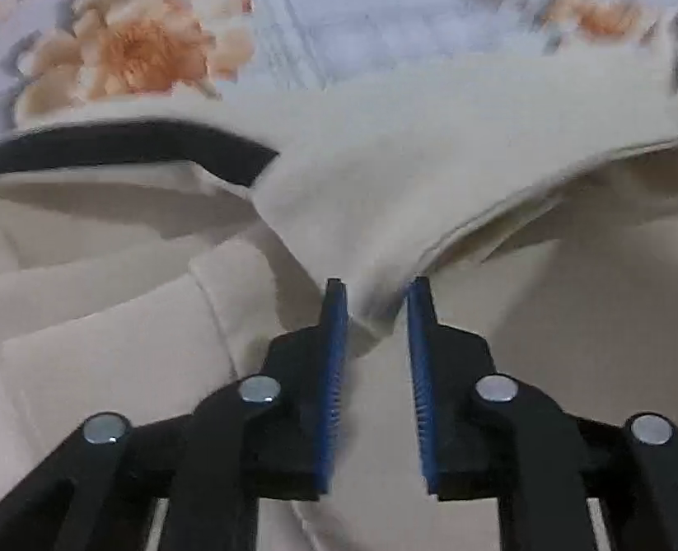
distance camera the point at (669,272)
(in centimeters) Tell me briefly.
The depth of the point at (669,272) is 17.8 centimeters.
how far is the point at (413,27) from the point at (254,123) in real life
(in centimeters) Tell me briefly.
From the point at (254,123) to the point at (413,27) it is 12.7 centimeters.
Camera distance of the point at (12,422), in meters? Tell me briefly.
In camera coordinates, the point at (12,422) has a depth of 0.127 meters.
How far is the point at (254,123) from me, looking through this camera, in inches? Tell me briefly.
The point at (254,123) sits 5.8 inches from the camera.
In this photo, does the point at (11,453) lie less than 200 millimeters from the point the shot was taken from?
yes
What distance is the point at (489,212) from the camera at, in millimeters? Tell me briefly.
The depth of the point at (489,212) is 146 millimeters.
